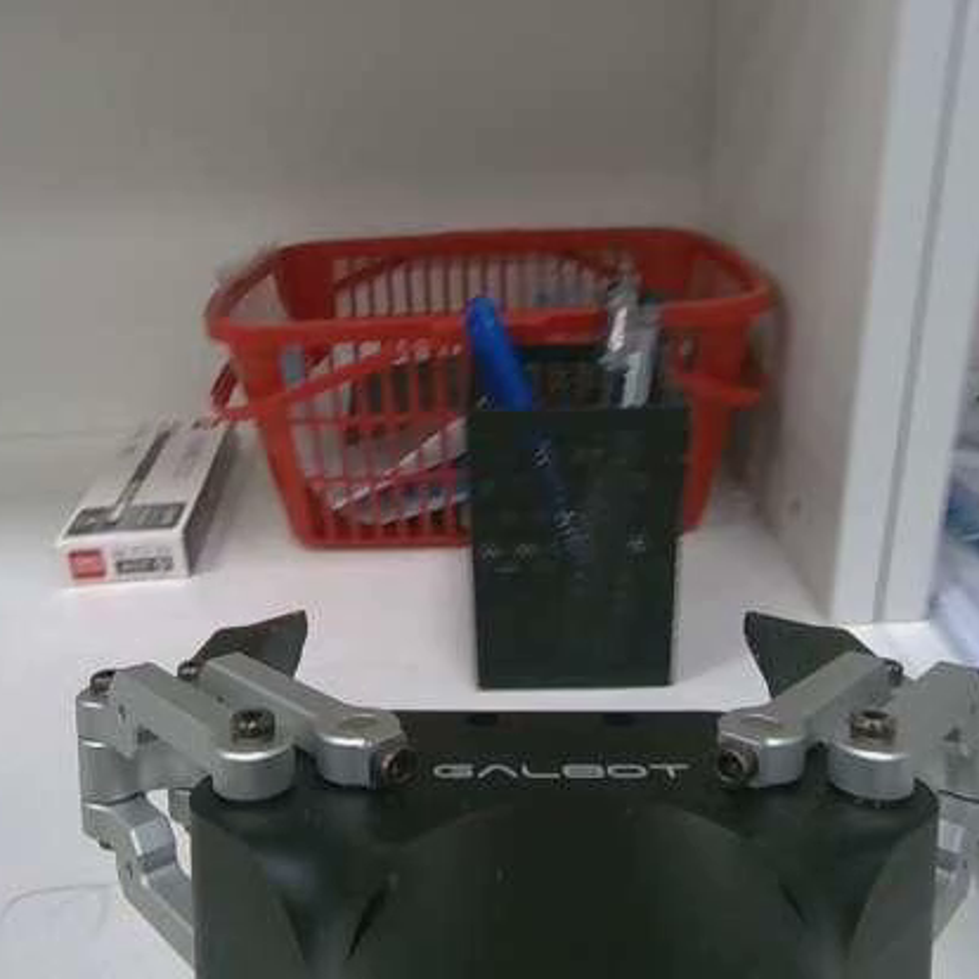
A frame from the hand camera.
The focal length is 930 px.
<question>Find a red basket and give the pixel. Don't guess: give absent if it isn't shown.</question>
<answer>(329, 327)</answer>
